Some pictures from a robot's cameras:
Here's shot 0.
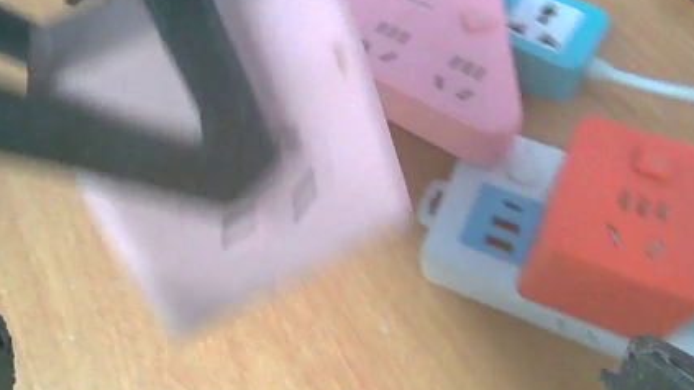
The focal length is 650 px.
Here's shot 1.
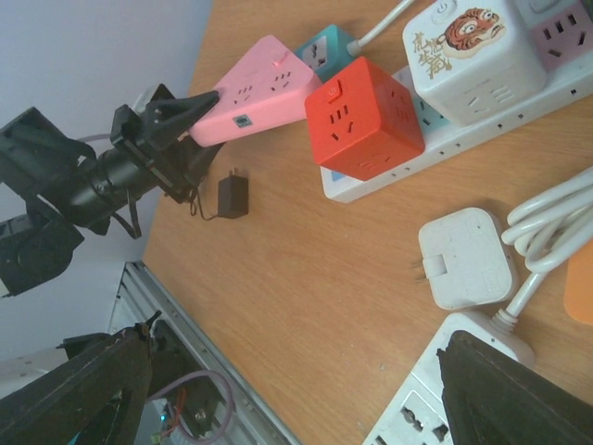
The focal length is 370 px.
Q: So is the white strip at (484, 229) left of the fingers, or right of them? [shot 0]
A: Right.
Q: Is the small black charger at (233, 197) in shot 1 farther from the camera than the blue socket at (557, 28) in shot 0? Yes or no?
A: Yes.
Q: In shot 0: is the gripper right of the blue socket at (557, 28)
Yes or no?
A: No.
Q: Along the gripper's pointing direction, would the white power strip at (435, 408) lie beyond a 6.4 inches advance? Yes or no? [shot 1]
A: No.
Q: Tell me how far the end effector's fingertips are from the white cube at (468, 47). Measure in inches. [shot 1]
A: ~7.1 inches.
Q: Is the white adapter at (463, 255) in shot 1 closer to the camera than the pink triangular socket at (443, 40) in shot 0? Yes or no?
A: Yes.
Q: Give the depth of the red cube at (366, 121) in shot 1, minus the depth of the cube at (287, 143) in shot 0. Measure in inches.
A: 4.4 inches.
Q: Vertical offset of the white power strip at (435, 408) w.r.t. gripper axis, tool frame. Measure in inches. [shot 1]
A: Down 5.4 inches.
